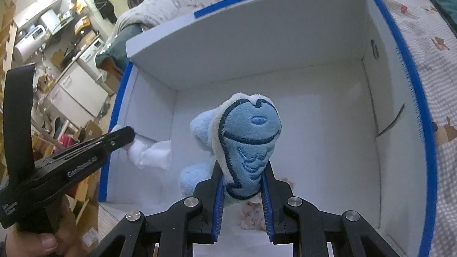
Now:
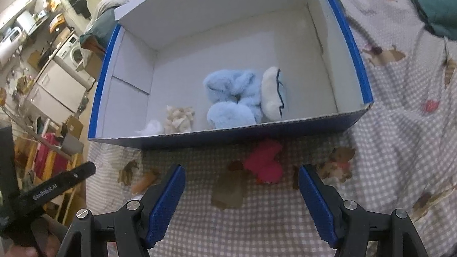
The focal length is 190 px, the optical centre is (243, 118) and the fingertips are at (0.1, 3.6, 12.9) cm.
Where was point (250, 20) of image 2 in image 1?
[294, 72]
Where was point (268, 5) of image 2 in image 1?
[316, 57]
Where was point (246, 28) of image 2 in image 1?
[288, 84]
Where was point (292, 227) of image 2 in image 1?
out of view
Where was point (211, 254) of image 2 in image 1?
out of view
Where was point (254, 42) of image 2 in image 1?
[299, 108]
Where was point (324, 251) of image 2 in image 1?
out of view
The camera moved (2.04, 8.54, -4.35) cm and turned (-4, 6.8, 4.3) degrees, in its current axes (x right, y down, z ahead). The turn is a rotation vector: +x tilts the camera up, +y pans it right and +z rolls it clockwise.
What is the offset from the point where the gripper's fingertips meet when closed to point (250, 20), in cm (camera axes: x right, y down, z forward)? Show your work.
Match in image 1: (294, 72)
Lens distortion: too large to triangulate
Estimated depth ≈ 29.8 cm
Right of the camera ≈ 1.3 cm
Down from the camera ≈ -17.1 cm
Offset = (right, down, depth) − fingertips = (1.3, -17.1, 29.8) − (0.1, 3.6, 12.9) = (1.2, -20.7, 16.9) cm
Between the fingers? no
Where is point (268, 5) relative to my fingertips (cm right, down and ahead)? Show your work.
Match in image 1: (316, 57)
Lens distortion: too large to triangulate
Estimated depth ≈ 27.3 cm
Right of the camera ≈ 4.1 cm
Down from the camera ≈ -18.8 cm
Offset = (right, down, depth) − fingertips = (4.1, -18.8, 27.3) − (0.1, 3.6, 12.9) = (4.0, -22.4, 14.4) cm
Between the fingers? no
